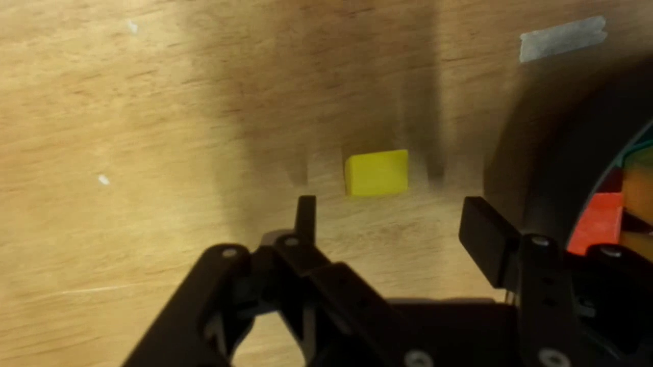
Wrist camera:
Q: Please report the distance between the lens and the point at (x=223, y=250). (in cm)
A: 11.2 centimeters
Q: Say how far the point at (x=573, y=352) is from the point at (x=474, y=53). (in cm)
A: 13.9 centimeters
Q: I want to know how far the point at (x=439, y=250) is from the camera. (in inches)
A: 8.6 inches
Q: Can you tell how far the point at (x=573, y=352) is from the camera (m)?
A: 0.070 meters
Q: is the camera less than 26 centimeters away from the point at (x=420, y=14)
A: yes
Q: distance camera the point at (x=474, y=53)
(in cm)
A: 17.2 centimeters
